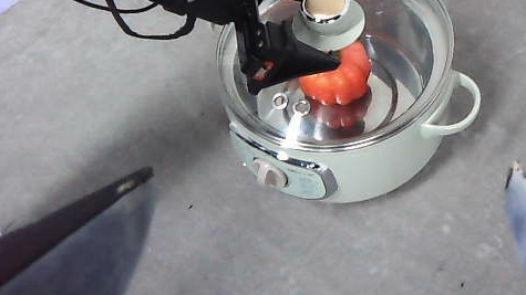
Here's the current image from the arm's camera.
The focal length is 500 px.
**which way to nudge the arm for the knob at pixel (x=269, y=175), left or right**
Left, I think.

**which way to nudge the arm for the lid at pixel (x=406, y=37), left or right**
Right, I think.

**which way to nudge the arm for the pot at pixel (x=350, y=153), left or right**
Right, I think.

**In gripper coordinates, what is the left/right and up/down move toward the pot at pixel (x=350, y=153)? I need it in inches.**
The gripper should go 0.6 in right and 5.6 in down.

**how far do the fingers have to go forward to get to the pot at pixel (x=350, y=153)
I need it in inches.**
10.6 in more.

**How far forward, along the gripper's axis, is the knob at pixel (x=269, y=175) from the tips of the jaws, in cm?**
Around 29.4 cm forward.

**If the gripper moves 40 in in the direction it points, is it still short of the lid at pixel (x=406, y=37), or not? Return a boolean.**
false

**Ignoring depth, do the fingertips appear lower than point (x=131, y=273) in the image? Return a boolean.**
False.

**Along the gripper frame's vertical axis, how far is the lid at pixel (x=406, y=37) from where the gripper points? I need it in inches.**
The up/down offset of the lid at pixel (x=406, y=37) from the tool axis, in the tool frame, is 3.2 in down.

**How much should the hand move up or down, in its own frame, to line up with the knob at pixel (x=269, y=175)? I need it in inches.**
It's 7.0 in down.

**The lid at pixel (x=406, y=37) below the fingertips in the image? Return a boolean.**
False.

